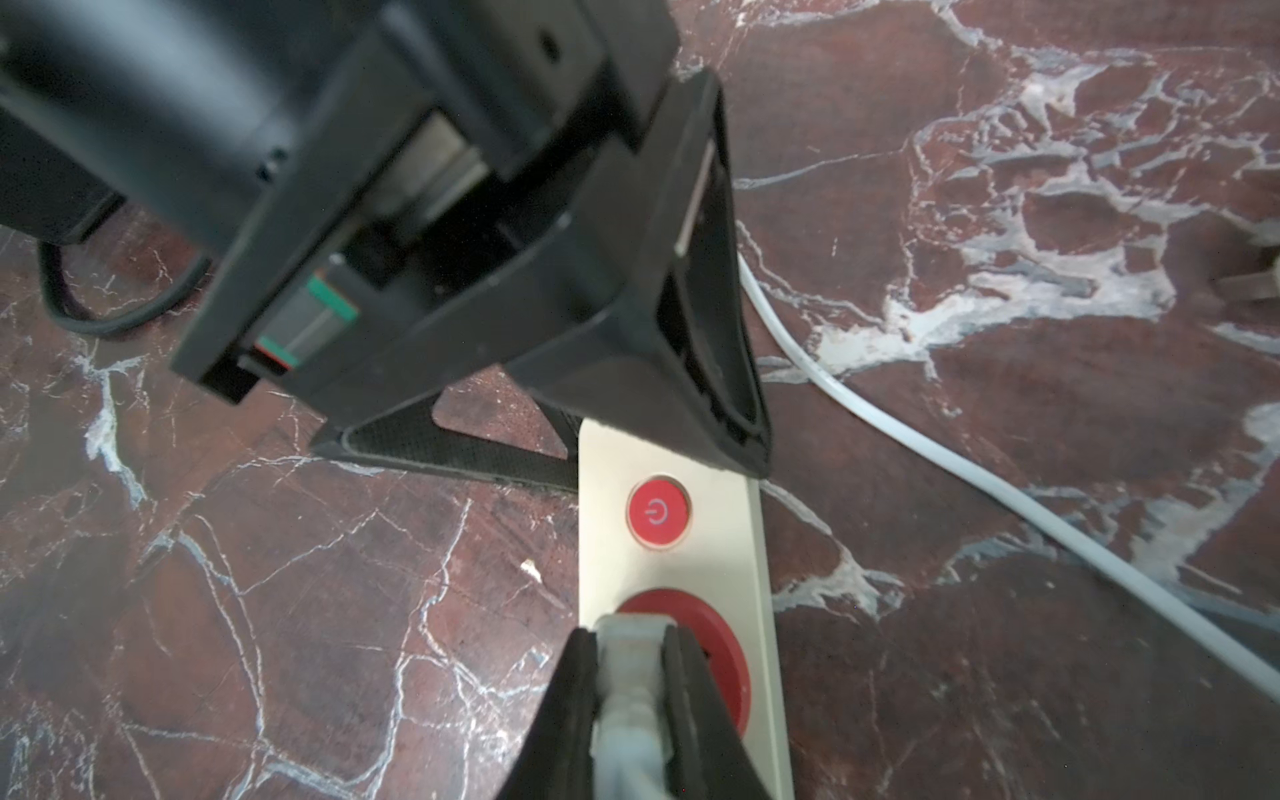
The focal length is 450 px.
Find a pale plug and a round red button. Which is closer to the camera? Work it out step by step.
Pale plug: pixel (635, 691), depth ~ 7.4 cm
Round red button: pixel (658, 511), depth ~ 11.4 cm
Compare the depths: 7.4 < 11.4
Closer to the camera: pale plug
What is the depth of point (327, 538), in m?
0.177
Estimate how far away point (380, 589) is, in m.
0.165
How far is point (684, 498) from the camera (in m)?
0.113
